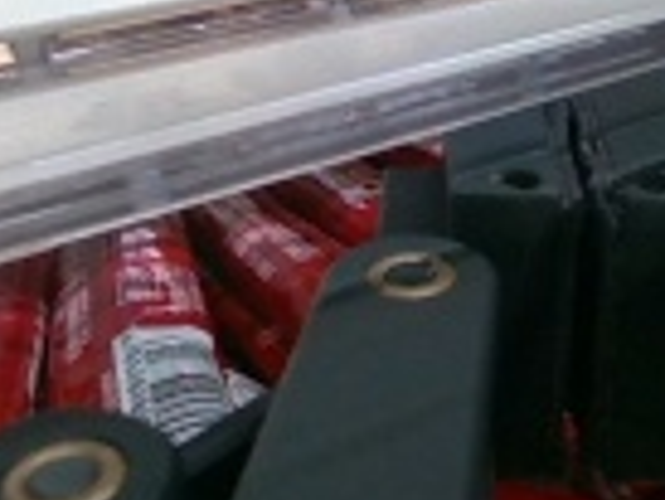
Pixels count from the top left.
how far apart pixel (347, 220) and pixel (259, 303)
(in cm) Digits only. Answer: 2.5
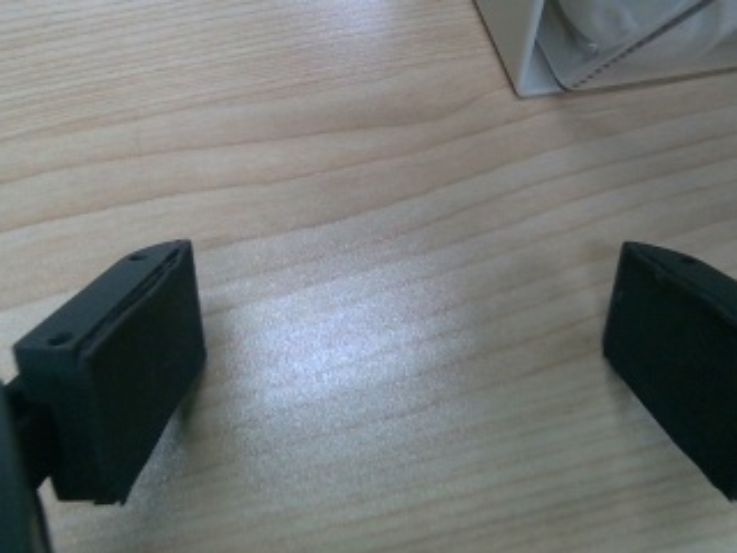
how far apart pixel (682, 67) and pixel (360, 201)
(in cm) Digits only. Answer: 9.3
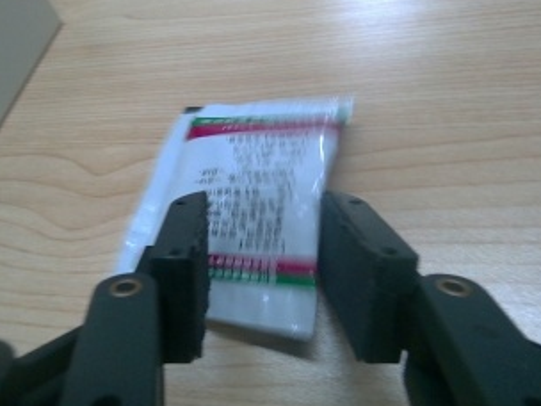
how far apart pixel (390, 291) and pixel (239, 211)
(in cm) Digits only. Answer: 5.0
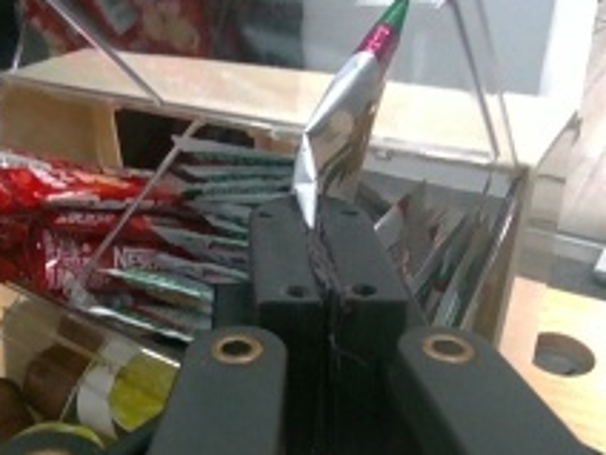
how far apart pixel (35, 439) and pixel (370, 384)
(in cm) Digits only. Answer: 4.2
